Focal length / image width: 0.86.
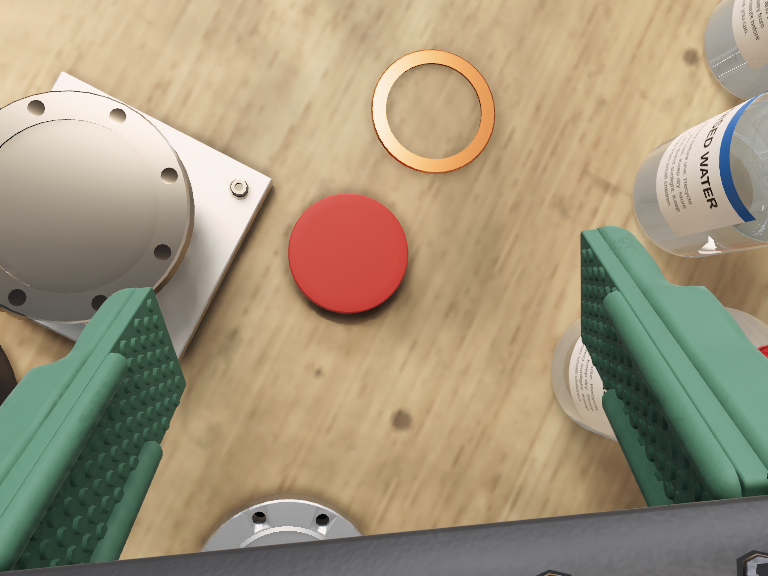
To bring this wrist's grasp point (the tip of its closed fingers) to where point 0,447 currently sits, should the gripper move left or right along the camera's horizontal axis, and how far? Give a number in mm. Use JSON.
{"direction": "left", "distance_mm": 56}

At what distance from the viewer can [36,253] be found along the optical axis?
0.32 m

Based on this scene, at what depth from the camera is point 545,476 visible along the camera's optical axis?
433mm

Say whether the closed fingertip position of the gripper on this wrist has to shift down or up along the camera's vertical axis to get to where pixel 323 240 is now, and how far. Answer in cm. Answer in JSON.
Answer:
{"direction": "up", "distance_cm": 3.5}

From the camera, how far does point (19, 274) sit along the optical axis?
318 mm

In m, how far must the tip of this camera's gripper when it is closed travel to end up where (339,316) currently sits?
0.27

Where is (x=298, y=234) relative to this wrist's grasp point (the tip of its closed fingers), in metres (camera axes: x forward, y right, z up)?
(0.252, -0.049, 0.038)

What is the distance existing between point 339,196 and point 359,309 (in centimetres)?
7.1

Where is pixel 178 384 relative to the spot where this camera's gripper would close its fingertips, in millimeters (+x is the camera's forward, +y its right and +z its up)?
(3, -45, -17)

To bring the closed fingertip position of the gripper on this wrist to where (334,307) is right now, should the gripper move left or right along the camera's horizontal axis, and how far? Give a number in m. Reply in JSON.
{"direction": "left", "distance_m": 0.027}

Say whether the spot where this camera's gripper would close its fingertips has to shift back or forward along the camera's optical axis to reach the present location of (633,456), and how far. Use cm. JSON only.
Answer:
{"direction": "back", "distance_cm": 3.8}

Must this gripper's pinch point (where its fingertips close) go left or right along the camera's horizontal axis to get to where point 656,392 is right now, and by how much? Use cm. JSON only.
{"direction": "right", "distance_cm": 4.3}

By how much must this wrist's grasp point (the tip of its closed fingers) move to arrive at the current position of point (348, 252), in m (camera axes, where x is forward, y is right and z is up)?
(0.255, -0.019, 0.027)

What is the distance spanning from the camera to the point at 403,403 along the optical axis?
0.42m

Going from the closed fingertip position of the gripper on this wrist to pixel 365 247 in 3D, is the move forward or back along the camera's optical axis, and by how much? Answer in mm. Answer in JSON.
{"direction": "forward", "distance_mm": 256}

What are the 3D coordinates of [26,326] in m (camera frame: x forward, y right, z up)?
(0.399, -0.215, -0.023)

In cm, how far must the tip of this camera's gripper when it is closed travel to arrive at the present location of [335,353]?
27.1

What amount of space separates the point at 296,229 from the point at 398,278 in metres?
0.07

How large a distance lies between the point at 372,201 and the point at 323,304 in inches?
2.77

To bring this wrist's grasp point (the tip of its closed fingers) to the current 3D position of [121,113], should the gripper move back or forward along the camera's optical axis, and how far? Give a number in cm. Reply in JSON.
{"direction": "forward", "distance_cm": 17.3}
